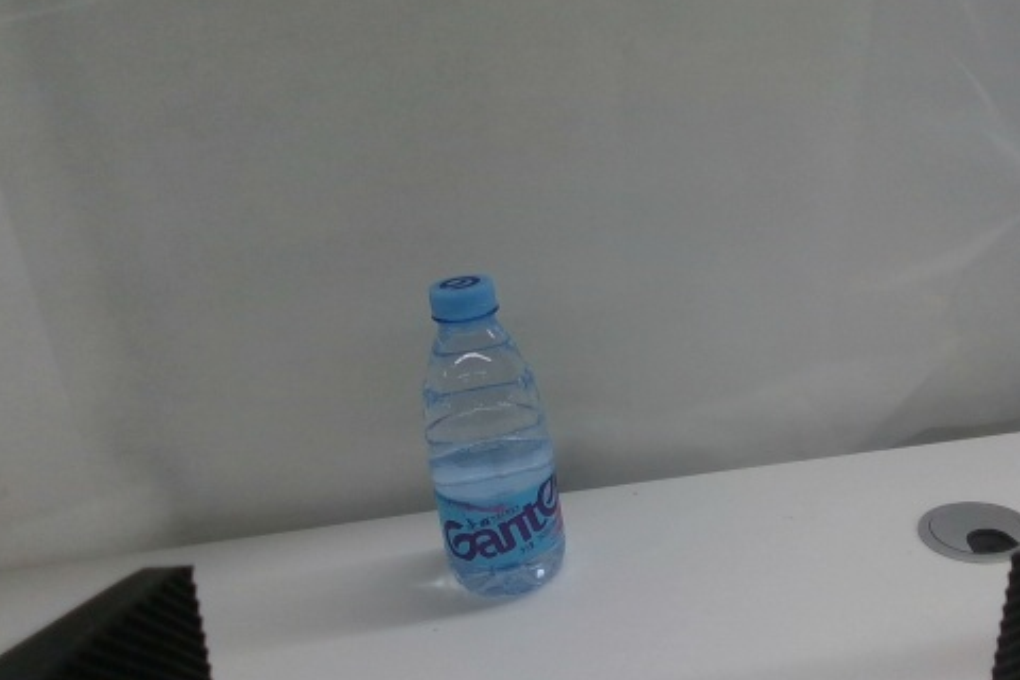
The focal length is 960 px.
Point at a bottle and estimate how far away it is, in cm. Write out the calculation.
Location: (494, 474)
Endpoints: (460, 278), (513, 594)
Size in pixels = √((513 − 460)² + (594 − 278)²) = 320 px
Real size ≈ 16.7 cm
Depth = focal length × real size ÷ size in pixels = 960 × 16.7 ÷ 320 = 50.1 cm
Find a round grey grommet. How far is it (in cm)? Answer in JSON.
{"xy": [976, 532], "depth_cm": 50.4}
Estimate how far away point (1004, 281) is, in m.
0.619
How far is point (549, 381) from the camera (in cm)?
61.2
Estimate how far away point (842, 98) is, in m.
0.561
